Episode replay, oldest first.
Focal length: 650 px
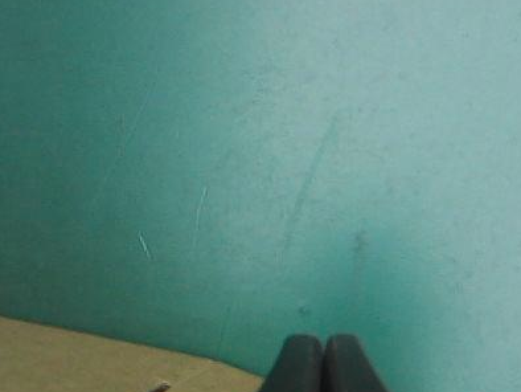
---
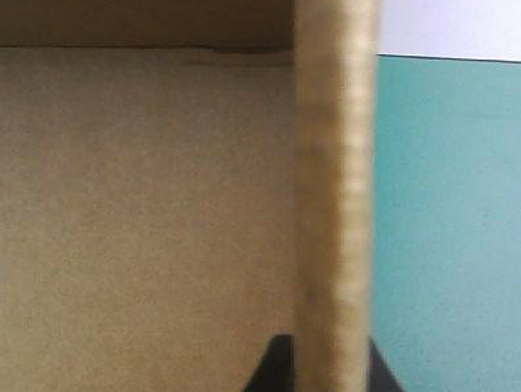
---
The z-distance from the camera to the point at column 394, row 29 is 53.6 centimetres.
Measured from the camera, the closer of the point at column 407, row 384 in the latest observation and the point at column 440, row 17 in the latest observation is the point at column 407, row 384 in the latest observation.
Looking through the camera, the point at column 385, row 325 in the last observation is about 44.5 centimetres away.
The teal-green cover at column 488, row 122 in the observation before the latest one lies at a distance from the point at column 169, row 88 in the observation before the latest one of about 14.0 centimetres.
